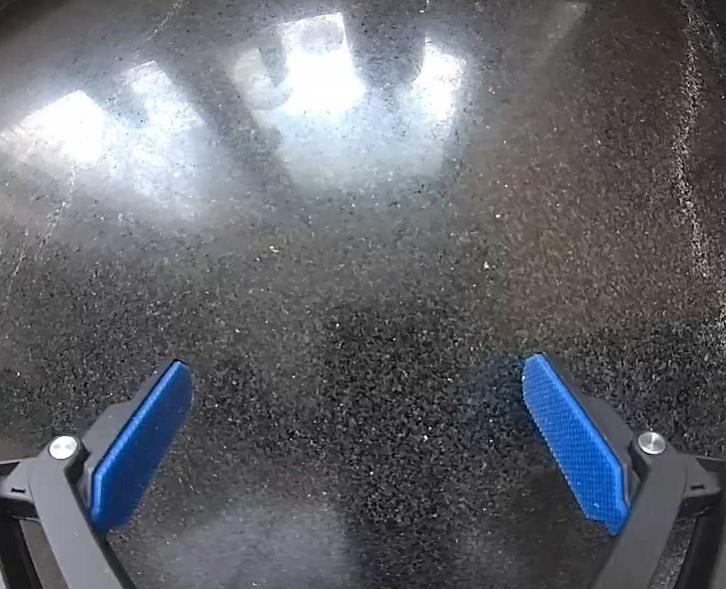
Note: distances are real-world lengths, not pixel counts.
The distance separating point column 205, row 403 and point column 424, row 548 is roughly 13.9cm.
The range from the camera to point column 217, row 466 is 19.9cm.
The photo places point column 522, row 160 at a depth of 20.0cm.
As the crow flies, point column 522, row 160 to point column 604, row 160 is 5.3cm.
